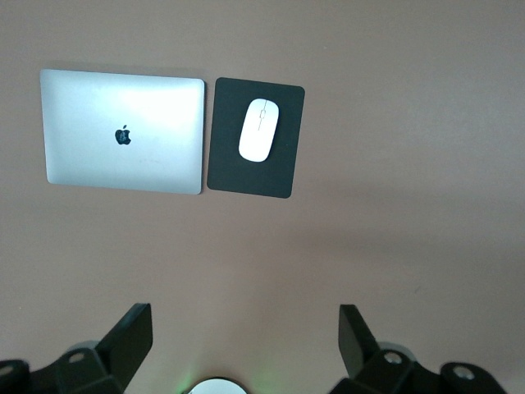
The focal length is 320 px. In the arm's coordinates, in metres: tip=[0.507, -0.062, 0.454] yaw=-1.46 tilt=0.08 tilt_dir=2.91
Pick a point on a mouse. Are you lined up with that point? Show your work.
Mouse: at (257, 133)
Where the gripper would land: (266, 194)
Gap right in the picture: about -0.011 m
Gap up in the picture: about 0.114 m
Picture right, in the arm's axes = (cos(yaw), sin(yaw)) = (cos(-1.46), sin(-1.46)) = (0.111, -0.994)
Picture up, in the arm's axes = (-sin(yaw), cos(yaw)) = (0.994, 0.111)
Move = gap right * picture right + gap up * picture up = -0.011 * (0.111, -0.994) + 0.114 * (0.994, 0.111) = (0.112, 0.024) m
New position = tip + move = (0.507, -0.062) + (0.112, 0.024) = (0.619, -0.038) m
Length of the move = sqrt(0.112^2 + 0.024^2) = 0.115 m
Lined up (within 0.02 m)? 0.115 >= 0.02, so no
